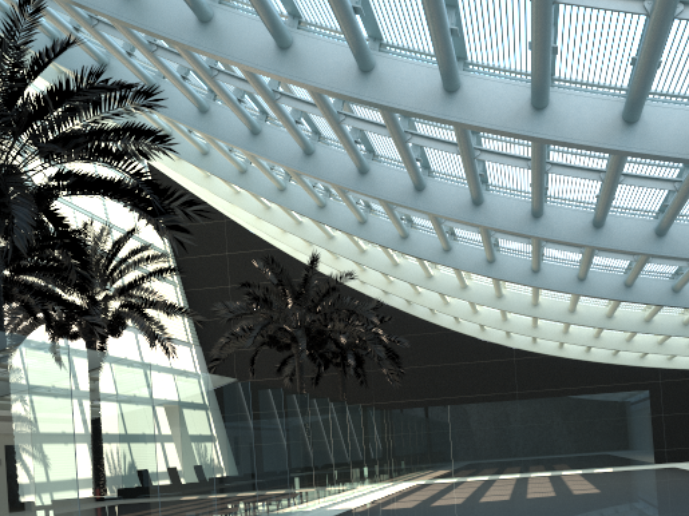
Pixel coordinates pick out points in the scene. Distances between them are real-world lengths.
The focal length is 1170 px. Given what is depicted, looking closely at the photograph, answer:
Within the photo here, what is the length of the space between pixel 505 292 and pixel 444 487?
7.33m

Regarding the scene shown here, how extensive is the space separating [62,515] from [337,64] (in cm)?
573

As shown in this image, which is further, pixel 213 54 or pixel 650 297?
pixel 650 297

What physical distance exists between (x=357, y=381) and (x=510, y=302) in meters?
14.1

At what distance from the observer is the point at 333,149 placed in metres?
19.3

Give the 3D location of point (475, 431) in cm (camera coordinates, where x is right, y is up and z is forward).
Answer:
(471, -619, 4140)

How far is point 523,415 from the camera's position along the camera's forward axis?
135ft

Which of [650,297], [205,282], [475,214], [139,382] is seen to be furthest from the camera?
[205,282]

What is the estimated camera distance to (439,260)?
2490cm

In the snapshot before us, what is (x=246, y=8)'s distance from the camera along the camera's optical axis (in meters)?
13.5

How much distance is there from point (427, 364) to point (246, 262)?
7.97 meters

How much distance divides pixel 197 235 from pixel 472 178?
29.6 m

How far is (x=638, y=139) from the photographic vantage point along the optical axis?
12455 mm

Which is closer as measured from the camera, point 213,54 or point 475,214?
point 213,54

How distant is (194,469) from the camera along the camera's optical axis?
17376 millimetres

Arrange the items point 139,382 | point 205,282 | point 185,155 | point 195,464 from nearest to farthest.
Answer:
point 139,382 → point 195,464 → point 185,155 → point 205,282

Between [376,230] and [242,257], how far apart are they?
2044 centimetres

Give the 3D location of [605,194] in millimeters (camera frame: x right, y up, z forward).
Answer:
(3527, 835, 16065)

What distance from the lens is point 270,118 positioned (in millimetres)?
19725

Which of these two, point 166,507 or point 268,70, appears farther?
point 166,507

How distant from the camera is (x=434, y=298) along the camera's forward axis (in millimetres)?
37025

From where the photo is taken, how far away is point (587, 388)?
42288mm

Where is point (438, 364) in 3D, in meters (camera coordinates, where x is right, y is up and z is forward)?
(3.48, -3.95, 43.27)
